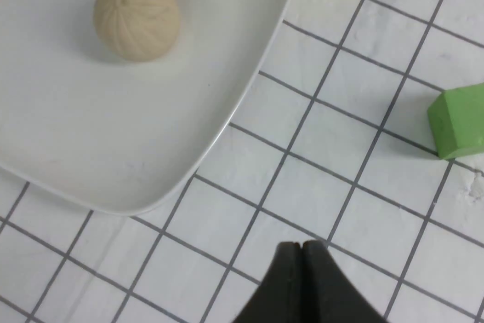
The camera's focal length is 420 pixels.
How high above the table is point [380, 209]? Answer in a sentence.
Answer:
It's 0.0 centimeters up.
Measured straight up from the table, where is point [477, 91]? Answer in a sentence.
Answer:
It's 3.5 centimeters up.
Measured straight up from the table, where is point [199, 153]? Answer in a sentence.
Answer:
It's 2.2 centimeters up.
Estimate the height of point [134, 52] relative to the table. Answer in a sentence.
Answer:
Its height is 3.3 centimeters.
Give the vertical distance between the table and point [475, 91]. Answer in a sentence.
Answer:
Its height is 3.5 centimeters.
